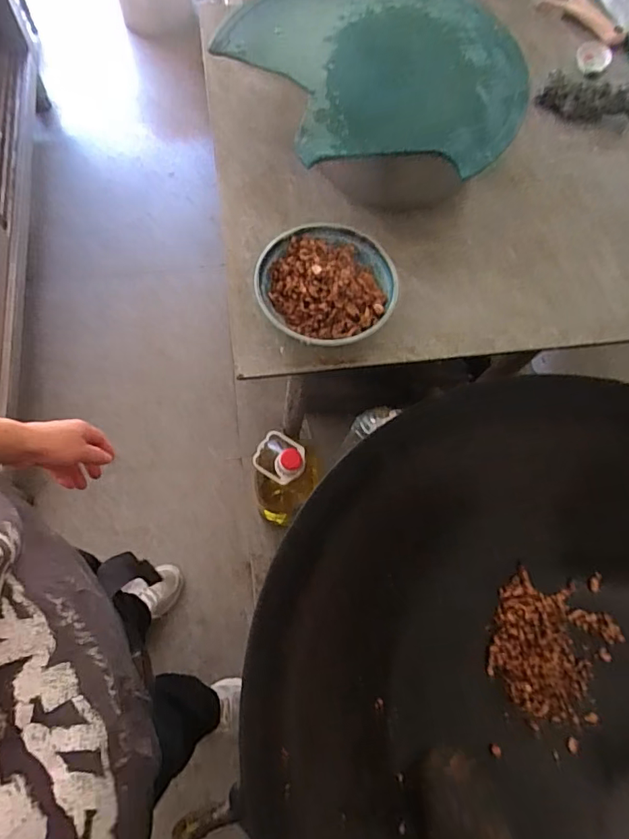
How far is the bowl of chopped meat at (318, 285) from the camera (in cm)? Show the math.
Endpoints: (254, 285), (399, 285)
Real span ≈ 15.7 cm
Span in the image = 399 - 254 = 145 px
Focal length ≈ 510 px
Depth = focal length × real span / span in the image = 510 × 15.7 / 145 = 55.2 cm
